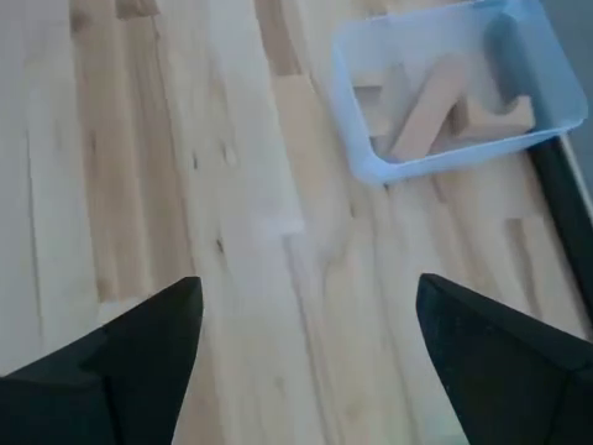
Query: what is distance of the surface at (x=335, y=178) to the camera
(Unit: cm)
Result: Around 36.3 cm.
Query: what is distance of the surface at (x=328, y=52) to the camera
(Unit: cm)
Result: Around 39.6 cm.
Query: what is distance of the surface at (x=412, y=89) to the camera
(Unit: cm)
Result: Around 39.7 cm.
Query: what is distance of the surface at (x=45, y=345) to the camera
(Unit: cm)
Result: Around 29.3 cm.
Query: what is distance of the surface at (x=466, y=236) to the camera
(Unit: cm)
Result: Around 36.8 cm.
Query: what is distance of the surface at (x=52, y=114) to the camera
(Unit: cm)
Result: Around 34.0 cm.
